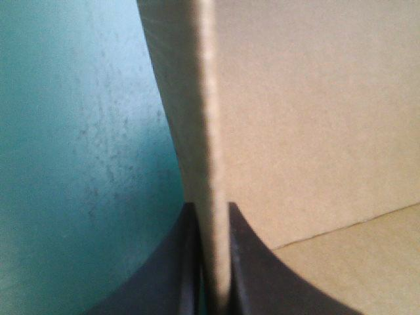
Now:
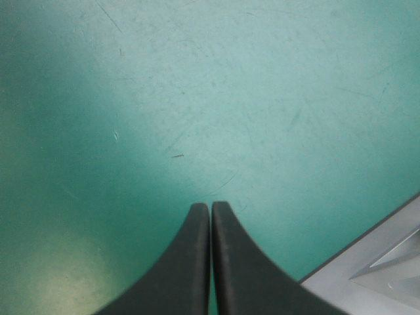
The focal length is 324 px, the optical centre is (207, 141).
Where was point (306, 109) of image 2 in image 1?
out of view
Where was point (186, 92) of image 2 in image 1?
out of view
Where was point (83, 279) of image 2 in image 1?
out of view
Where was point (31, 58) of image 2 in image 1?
out of view
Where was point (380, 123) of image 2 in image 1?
out of view
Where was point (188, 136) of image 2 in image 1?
out of view
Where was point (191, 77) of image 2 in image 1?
out of view
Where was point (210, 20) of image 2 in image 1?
out of view
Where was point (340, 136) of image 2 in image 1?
out of view
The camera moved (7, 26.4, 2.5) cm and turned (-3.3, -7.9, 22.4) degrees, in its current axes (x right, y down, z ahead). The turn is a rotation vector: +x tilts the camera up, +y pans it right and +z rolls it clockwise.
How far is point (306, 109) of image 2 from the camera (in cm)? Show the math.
Match in image 1: out of view, so can't triangulate
Depth: about 26.8 cm
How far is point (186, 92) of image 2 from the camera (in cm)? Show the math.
Match in image 1: out of view, so can't triangulate
Depth: about 26.5 cm
